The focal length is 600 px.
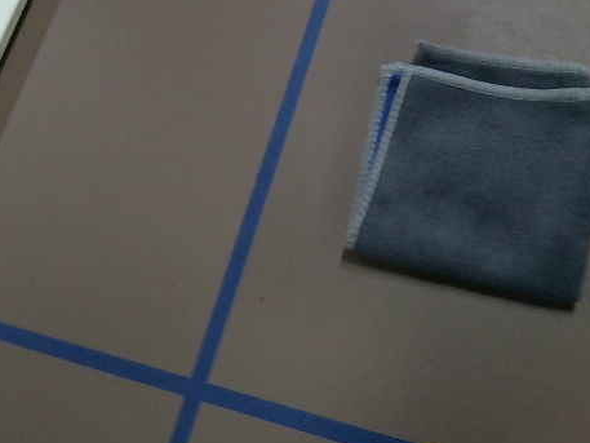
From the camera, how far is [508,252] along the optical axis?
0.314 metres

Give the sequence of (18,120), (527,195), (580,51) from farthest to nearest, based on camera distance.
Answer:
1. (18,120)
2. (580,51)
3. (527,195)

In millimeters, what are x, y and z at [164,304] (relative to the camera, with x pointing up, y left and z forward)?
(-48, 75, 348)

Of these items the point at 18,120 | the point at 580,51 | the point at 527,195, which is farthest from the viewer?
the point at 18,120

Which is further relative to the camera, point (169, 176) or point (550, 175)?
point (169, 176)

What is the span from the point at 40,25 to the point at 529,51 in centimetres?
33.0

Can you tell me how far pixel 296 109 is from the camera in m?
0.370

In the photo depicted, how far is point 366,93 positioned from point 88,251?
195mm

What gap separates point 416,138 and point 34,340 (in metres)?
0.252

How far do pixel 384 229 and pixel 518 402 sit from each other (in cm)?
11.1

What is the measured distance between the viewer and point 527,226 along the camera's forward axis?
31.5cm

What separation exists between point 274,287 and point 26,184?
0.179 m

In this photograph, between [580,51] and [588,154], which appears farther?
[580,51]

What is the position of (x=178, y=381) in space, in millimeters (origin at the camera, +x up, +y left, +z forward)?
(-89, 64, 334)

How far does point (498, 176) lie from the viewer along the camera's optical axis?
326 millimetres

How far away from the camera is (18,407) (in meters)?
0.346

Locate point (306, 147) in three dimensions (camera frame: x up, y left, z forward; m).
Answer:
(0.045, -0.007, 0.361)

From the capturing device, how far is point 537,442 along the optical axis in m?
0.295

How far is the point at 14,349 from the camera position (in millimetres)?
356

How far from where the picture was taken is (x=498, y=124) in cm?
33.5

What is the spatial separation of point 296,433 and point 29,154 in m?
0.246

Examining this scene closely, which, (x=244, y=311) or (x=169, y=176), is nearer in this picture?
(x=244, y=311)

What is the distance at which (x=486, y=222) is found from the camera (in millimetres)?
320
